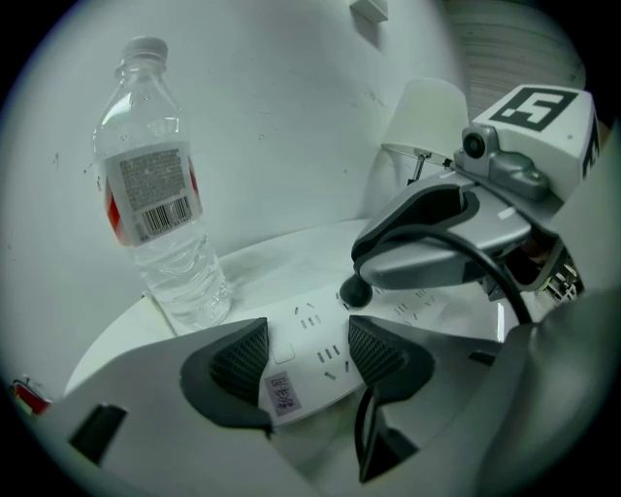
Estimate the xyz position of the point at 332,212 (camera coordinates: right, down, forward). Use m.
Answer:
(0.051, -0.085, 0.330)

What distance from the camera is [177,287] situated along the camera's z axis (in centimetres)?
7.8

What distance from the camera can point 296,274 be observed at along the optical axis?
19.4cm

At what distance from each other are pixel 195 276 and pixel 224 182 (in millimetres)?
150

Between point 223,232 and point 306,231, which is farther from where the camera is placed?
point 306,231

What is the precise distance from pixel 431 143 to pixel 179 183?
342 millimetres

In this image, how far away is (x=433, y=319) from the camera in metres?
0.103

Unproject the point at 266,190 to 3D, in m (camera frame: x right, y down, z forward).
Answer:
(-0.071, -0.094, 0.221)

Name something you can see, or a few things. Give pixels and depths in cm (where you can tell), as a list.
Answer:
- clear water bottle (160, 214)
- white power strip (319, 340): 9.5 cm
- plug (356, 290): 10.9 cm

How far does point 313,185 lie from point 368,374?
0.282m

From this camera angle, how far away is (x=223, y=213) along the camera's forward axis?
0.198 meters

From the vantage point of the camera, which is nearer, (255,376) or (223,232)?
(255,376)

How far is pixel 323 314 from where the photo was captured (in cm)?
10.8

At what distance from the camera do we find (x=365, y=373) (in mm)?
68

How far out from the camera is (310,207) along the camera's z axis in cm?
29.0

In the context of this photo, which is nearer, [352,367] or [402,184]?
[352,367]

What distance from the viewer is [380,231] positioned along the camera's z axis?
0.096 meters

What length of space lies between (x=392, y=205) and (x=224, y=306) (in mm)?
178
